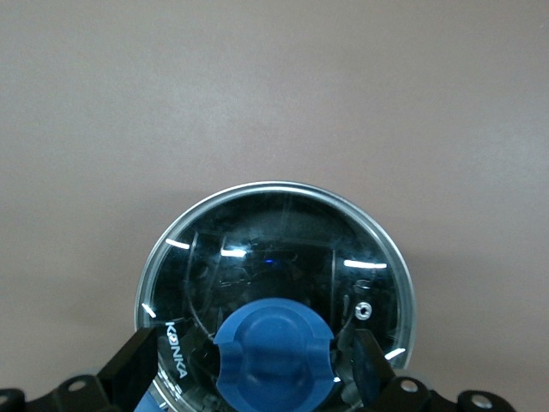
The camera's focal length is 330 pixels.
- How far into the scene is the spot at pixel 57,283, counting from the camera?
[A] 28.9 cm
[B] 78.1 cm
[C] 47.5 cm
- [A] 28.9 cm
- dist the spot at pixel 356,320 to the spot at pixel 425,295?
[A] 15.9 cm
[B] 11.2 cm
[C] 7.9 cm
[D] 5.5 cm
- [B] 11.2 cm
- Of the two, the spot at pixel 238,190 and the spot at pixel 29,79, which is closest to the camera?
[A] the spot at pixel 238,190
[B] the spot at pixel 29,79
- [A] the spot at pixel 238,190
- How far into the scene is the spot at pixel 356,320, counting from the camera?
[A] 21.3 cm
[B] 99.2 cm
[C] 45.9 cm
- [A] 21.3 cm
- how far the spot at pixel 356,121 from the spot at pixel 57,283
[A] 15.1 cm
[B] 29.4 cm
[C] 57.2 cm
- [B] 29.4 cm
